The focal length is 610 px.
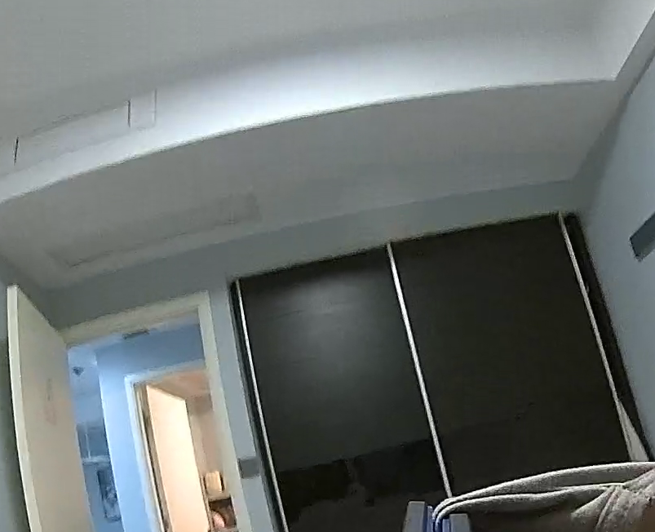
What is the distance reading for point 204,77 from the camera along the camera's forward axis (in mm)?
2411

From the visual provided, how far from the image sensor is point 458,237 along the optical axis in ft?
9.98

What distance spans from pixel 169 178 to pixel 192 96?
1.147 ft

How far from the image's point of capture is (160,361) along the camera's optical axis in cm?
385.3

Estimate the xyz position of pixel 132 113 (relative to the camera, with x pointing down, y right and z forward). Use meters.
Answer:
(-0.644, -0.818, 2.396)

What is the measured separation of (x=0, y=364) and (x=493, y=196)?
2489 millimetres

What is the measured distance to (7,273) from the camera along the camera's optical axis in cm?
263.7

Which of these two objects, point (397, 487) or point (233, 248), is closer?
point (397, 487)

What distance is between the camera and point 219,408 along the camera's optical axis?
274.8cm

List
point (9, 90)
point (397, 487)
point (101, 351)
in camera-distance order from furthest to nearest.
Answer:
1. point (101, 351)
2. point (397, 487)
3. point (9, 90)

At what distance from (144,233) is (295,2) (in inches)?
50.49

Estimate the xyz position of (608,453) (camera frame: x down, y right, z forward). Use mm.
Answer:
(866, 1320, 2555)

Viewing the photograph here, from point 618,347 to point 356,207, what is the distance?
1.48 metres

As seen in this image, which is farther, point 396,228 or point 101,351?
point 101,351

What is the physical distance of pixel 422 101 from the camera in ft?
7.72

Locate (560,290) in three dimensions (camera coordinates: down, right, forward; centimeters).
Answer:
(10.2, 116.2, 290.2)

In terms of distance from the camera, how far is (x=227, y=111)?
92.30 inches

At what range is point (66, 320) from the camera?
117.28 inches

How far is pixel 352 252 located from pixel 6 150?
1750mm

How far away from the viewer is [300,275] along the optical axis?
3.02 m

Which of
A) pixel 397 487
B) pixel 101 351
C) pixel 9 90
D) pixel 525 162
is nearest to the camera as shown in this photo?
pixel 9 90

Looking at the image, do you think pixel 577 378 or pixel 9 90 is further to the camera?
pixel 577 378

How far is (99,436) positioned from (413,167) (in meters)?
2.93
